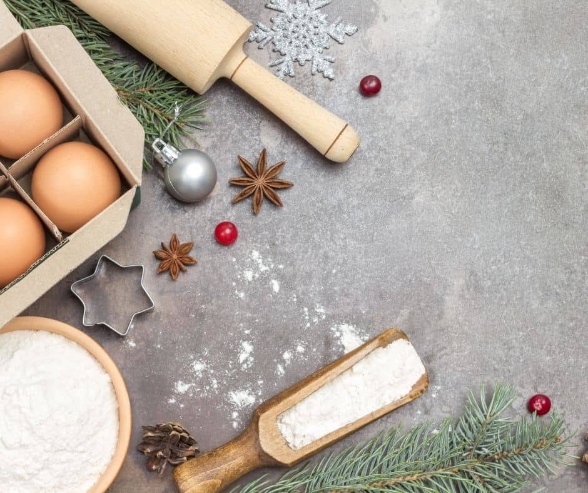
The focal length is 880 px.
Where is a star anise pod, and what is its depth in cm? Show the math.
Location: (260, 181)
Edge pixels: (231, 184), (293, 183)
Size in pixels = √((293 - 231)² + (184 - 183)²) = 62 px
Physical size ≈ 3.4 cm
Depth = focal length × physical size / size in pixels = 880 × 3.4 / 62 = 48.3 cm
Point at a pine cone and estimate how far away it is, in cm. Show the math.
Location: (166, 445)
Edge pixels: (137, 447), (196, 443)
Size in pixels = √((196 - 137)² + (447 - 443)²) = 59 px
Physical size ≈ 3.2 cm
Depth = focal length × physical size / size in pixels = 880 × 3.2 / 59 = 47.7 cm
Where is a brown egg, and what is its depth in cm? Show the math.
Location: (74, 184)
Edge pixels: (40, 208), (109, 158)
Size in pixels = √((109 - 40)² + (208 - 158)²) = 85 px
Physical size ≈ 4.0 cm
Depth = focal length × physical size / size in pixels = 880 × 4.0 / 85 = 41.4 cm
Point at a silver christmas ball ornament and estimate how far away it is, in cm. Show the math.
Location: (186, 171)
Edge pixels: (153, 141), (209, 193)
Size in pixels = √((209 - 153)² + (193 - 141)²) = 76 px
Physical size ≈ 4.1 cm
Depth = focal length × physical size / size in pixels = 880 × 4.1 / 76 = 47.5 cm
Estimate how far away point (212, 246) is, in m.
0.491
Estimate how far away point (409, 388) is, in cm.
47.4
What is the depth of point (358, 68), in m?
0.500
